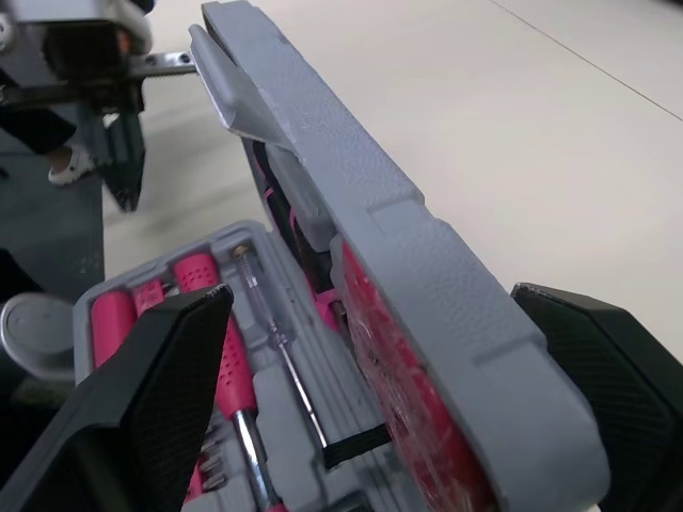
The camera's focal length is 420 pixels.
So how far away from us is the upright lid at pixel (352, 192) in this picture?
about 82 millimetres
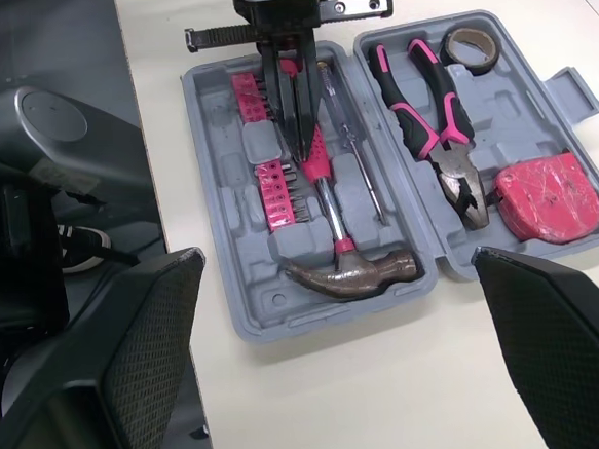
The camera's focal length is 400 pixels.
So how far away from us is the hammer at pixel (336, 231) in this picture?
about 243 millimetres
